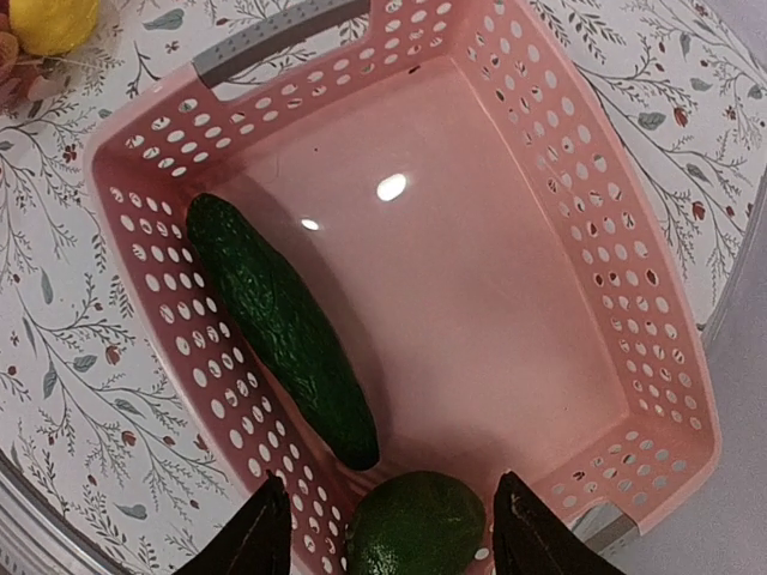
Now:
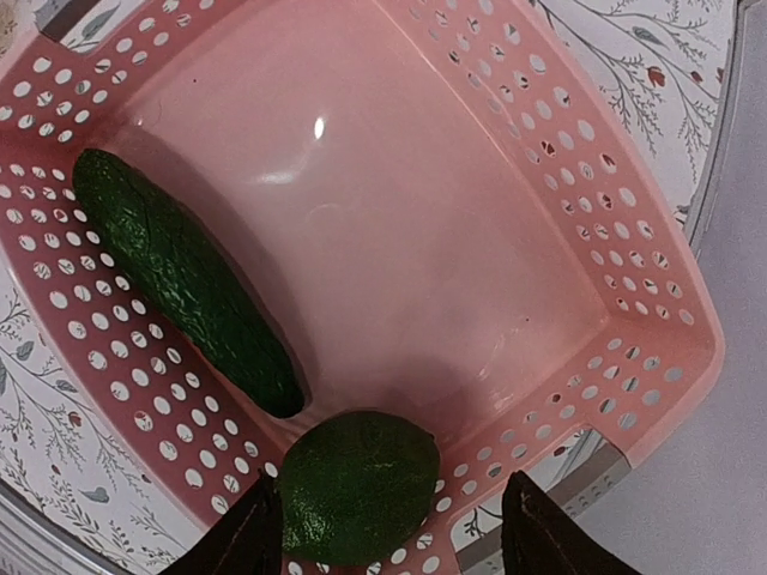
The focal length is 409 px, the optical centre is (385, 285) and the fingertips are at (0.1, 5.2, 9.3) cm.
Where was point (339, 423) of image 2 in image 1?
[413, 481]
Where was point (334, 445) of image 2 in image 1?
[414, 499]
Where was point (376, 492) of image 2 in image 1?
[447, 541]
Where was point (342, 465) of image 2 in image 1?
[422, 517]
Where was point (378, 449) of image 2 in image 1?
[449, 506]
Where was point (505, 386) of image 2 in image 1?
[539, 460]
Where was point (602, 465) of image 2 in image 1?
[618, 531]
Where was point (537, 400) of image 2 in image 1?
[564, 475]
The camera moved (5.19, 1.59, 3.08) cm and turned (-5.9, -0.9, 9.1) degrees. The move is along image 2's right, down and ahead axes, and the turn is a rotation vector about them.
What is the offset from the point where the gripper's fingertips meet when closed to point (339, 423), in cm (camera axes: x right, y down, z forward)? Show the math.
In image 1: (413, 481)
Lens distortion: too large to triangulate
Depth ≈ 17.1 cm
Right of the camera ≈ -2.0 cm
Down from the camera ≈ 6.1 cm
Offset = (right, down, depth) - fingertips = (-2.0, 6.1, 17.1) - (0.1, 5.2, 9.3) = (-2.1, 0.9, 7.8) cm
Is that point where the fingertips would close? no
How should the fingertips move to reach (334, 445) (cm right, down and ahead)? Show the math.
In image 1: (414, 499)
Lens distortion: too large to triangulate
Depth ≈ 15.8 cm
Right of the camera ≈ -2.1 cm
Down from the camera ≈ 6.6 cm
Offset = (right, down, depth) - fingertips = (-2.1, 6.6, 15.8) - (0.1, 5.2, 9.3) = (-2.2, 1.4, 6.5) cm
Is that point where the fingertips would close? no
